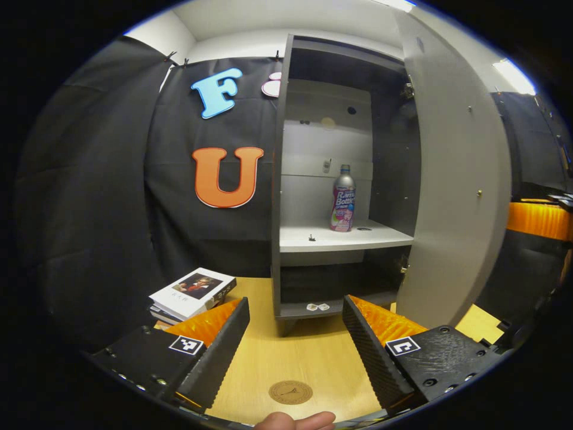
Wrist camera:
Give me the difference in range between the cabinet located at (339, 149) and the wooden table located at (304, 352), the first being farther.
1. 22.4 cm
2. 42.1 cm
1.
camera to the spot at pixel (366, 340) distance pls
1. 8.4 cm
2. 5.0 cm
1.
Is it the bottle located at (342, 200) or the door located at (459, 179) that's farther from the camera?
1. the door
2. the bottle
2.
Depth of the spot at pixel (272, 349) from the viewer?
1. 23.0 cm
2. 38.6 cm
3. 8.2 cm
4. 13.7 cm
2.
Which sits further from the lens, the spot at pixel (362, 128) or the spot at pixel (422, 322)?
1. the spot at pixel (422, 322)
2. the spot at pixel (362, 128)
2.
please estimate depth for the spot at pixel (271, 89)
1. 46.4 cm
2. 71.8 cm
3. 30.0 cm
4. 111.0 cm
2.
